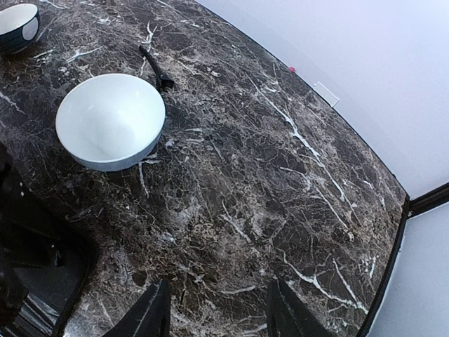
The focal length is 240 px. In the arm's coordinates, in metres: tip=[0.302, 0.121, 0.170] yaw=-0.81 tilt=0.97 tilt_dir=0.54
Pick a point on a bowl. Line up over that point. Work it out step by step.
Bowl: at (111, 117)
Spot straight below the gripper: (172, 287)
Error right in the image ~ -0.094 m
Error up in the image ~ 0.185 m
Image right, in the arm's axes = (cos(yaw), sin(yaw)) = (cos(-0.81), sin(-0.81)) = (0.689, -0.724)
Image up, in the arm's axes = (-sin(yaw), cos(yaw)) = (0.724, 0.689)
Move = error right * image right + error up * image up = -0.094 * (0.689, -0.724) + 0.185 * (0.724, 0.689) = (0.069, 0.196) m
Target = tip + move = (0.302, 0.121) + (0.069, 0.196) = (0.371, 0.317) m
Distance to move = sqrt(0.069**2 + 0.196**2) = 0.208 m
Lined up already (within 0.02 m)? 0.208 >= 0.02, so no
